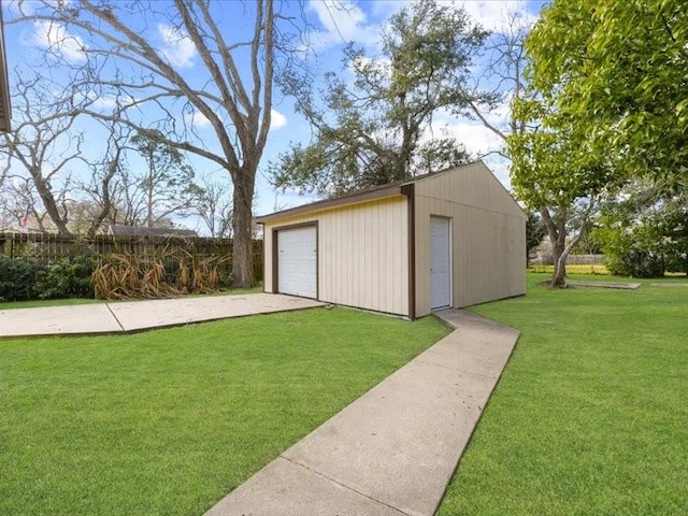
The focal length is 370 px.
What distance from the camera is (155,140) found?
1177 centimetres

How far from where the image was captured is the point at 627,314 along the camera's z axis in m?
6.90

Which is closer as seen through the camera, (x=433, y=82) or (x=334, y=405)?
(x=334, y=405)

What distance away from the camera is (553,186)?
7.75 meters

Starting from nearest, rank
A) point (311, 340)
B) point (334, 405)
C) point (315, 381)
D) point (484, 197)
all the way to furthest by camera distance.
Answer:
point (334, 405), point (315, 381), point (311, 340), point (484, 197)

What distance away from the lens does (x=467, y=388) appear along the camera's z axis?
3.28 meters

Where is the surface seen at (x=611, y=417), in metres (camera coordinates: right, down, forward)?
(1.90, 1.14, 2.66)

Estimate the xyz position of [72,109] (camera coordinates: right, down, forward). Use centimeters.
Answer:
(-844, -463, 1164)

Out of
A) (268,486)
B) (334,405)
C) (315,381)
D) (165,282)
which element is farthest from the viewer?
(165,282)

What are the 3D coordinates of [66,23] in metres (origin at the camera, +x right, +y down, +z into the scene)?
(-7.52, -6.36, 10.13)

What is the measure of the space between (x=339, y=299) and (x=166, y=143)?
7.82 m

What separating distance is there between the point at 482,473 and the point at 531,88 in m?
5.31

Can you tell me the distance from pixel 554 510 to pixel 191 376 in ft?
9.80

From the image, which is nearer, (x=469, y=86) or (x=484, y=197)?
(x=484, y=197)

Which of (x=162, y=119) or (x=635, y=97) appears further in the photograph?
(x=162, y=119)

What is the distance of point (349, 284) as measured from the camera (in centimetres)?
765

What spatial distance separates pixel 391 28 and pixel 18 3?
40.1 ft

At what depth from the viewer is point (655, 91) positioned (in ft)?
10.7

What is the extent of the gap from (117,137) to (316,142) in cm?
703

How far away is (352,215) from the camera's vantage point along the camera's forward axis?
7.55m

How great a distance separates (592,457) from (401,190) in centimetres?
475

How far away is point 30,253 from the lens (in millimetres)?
9422

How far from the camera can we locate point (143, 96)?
479 inches
